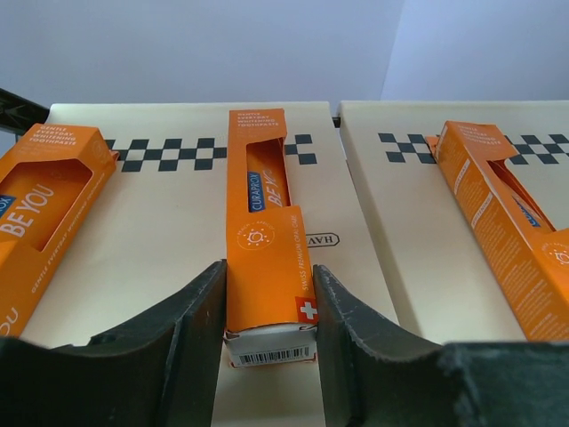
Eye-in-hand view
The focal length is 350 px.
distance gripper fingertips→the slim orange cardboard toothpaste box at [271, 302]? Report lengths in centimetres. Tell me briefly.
Approximately 2.2 centimetres.

